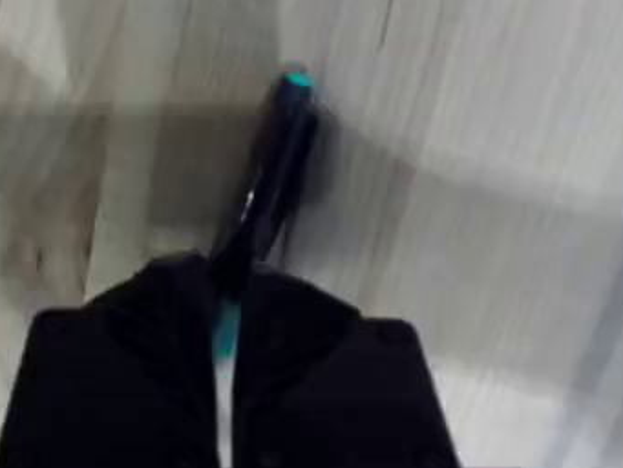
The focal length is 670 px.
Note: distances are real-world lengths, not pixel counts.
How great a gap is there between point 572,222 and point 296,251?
86 millimetres

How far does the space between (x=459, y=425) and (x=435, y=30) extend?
5.24 inches

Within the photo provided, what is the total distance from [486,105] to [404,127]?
2.4 cm

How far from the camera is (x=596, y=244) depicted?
8.76 inches

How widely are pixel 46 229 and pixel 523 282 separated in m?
0.148

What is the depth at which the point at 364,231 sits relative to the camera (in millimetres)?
205

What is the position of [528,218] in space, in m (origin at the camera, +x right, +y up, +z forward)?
(0.065, 0.005, 0.214)

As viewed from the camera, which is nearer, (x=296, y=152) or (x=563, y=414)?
(x=296, y=152)

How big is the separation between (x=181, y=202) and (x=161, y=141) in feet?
0.061

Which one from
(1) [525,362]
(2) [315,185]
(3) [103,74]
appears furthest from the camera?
(1) [525,362]

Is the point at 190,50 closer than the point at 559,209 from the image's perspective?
Yes

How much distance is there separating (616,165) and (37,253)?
17.4 centimetres

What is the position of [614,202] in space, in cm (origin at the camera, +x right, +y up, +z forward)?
(9.1, 1.0, 21.8)

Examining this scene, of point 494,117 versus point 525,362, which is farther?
point 525,362

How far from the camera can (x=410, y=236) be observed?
20.9 cm

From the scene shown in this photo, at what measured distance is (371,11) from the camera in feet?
0.596

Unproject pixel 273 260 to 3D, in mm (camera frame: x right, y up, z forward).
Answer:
(-12, -8, 202)

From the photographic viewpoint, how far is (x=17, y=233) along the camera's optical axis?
0.602ft

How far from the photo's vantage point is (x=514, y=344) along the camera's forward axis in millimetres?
231

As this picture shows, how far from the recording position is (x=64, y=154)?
17.8cm

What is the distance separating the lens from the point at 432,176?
203mm

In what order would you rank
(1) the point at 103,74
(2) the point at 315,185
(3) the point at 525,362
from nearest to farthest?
(1) the point at 103,74 → (2) the point at 315,185 → (3) the point at 525,362

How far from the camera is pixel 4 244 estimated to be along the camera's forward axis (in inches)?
7.23
